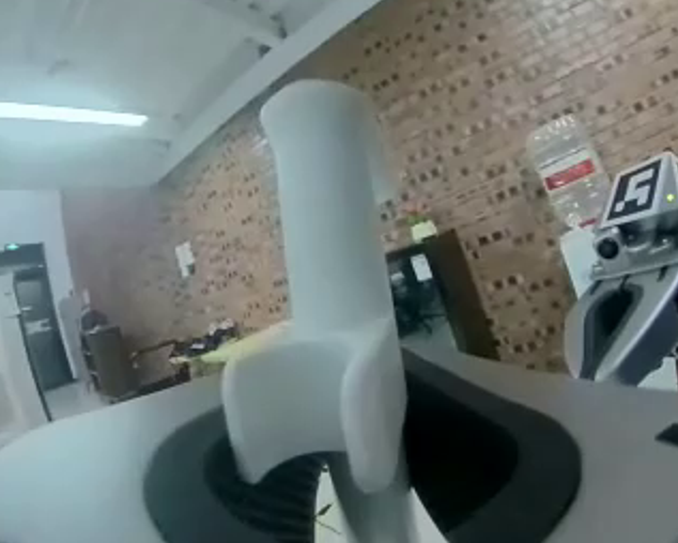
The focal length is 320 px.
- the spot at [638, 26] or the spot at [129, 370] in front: The spot at [638, 26]
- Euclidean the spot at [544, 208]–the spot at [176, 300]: 3.54 m
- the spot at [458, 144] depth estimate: 1.51 m
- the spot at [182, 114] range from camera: 2.79 m
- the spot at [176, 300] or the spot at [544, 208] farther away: The spot at [176, 300]
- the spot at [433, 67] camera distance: 1.46 m
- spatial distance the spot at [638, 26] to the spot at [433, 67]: 1.08 m
